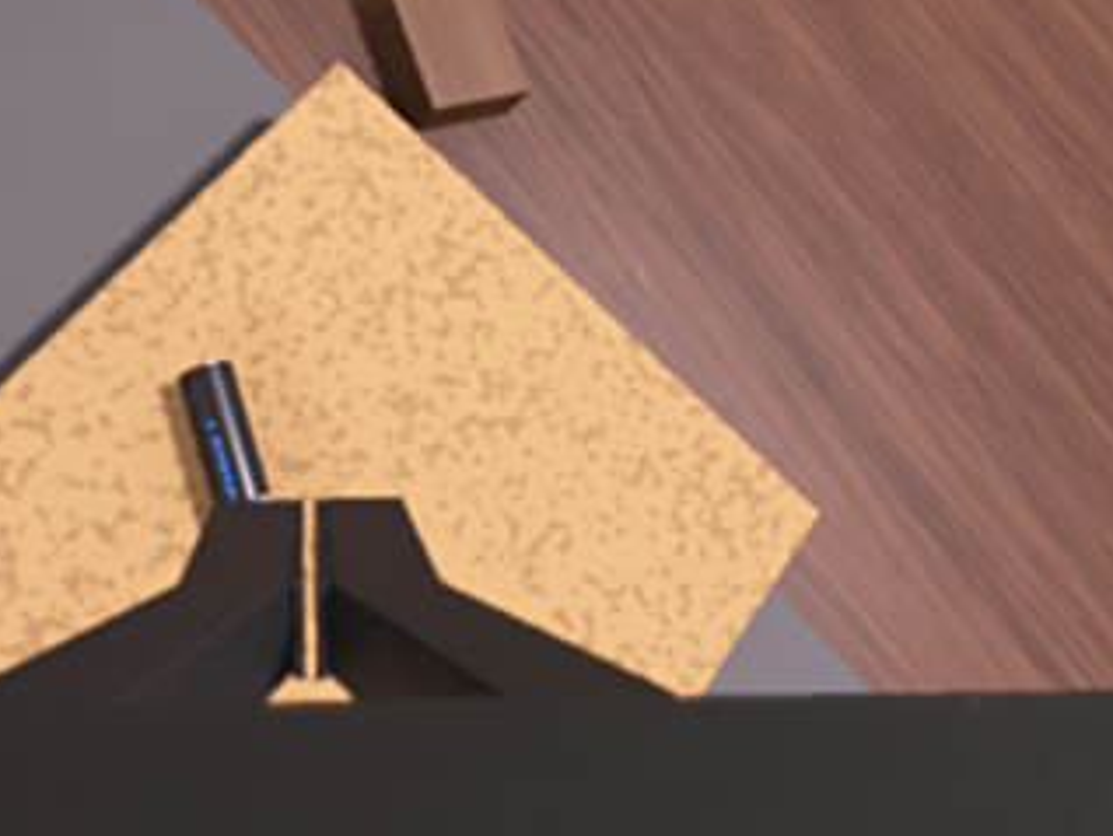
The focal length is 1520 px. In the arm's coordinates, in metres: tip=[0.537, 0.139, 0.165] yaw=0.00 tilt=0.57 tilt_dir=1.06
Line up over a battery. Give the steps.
Battery: pixel (222, 431)
Where the gripper would land: (139, 639)
Offset right in the picture ≈ 0.011 m
Offset up in the picture ≈ 0.035 m
Picture right, in the arm's axes = (cos(yaw), sin(yaw)) = (cos(0.00), sin(0.00)) = (1.000, 0.000)
Picture up, in the arm's axes = (-sin(yaw), cos(yaw)) = (0.000, 1.000)
Move = offset right · picture right + offset up · picture up = 0.011 · (1.000, 0.000) + 0.035 · (0.000, 1.000) = (0.011, 0.035) m
New position = tip + move = (0.537, 0.139) + (0.011, 0.035) = (0.548, 0.174) m
Distance to move = √(0.011² + 0.035²) = 0.037 m
Lined up to begin with (within 0.02 m)? 0.037 ≥ 0.02, so no
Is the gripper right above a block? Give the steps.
Block: pixel (442, 40)
Where the gripper would land: (139, 639)
Offset right in the picture ≈ 0.068 m
Offset up in the picture ≈ 0.135 m
Picture right, in the arm's axes = (cos(yaw), sin(yaw)) = (cos(0.00), sin(0.00)) = (1.000, 0.000)
Picture up, in the arm's axes = (-sin(yaw), cos(yaw)) = (0.000, 1.000)
Move = offset right · picture right + offset up · picture up = 0.068 · (1.000, 0.000) + 0.135 · (0.000, 1.000) = (0.068, 0.135) m
New position = tip + move = (0.537, 0.139) + (0.068, 0.135) = (0.605, 0.274) m
Distance to move = √(0.068² + 0.135²) = 0.151 m
Lined up (within 0.02 m)? 0.151 ≥ 0.02, so no
